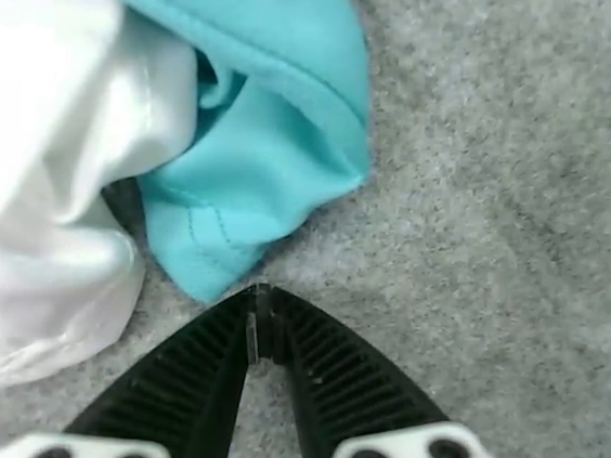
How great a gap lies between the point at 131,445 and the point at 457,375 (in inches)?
3.46

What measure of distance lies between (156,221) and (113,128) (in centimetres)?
3.0

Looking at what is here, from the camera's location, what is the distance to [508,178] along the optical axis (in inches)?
4.87

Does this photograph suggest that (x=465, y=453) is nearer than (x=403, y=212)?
Yes

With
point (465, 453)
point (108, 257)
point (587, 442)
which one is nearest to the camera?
point (465, 453)

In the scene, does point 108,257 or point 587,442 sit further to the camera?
point 587,442

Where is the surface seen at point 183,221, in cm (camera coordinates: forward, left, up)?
(10.5, 2.6, 0.2)

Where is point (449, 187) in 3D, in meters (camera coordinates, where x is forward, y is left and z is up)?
(0.123, -0.035, 0.010)

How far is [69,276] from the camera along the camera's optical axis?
9.1 centimetres

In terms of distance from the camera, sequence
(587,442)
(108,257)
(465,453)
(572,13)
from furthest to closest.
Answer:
(587,442) > (572,13) > (108,257) > (465,453)

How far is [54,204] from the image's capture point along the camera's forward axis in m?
0.083

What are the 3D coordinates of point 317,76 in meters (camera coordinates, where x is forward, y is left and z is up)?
(0.084, -0.002, 0.026)

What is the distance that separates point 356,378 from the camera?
0.094 m

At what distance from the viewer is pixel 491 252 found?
5.00 inches

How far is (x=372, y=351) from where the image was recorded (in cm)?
10.1

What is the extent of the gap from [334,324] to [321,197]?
1.16 inches

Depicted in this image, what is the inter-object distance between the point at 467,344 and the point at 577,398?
0.034 meters

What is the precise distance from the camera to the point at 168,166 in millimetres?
98

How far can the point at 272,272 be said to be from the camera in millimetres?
125

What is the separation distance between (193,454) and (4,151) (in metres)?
0.057

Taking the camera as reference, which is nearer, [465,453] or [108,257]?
[465,453]

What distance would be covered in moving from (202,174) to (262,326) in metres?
0.041

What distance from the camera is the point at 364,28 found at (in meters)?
0.115
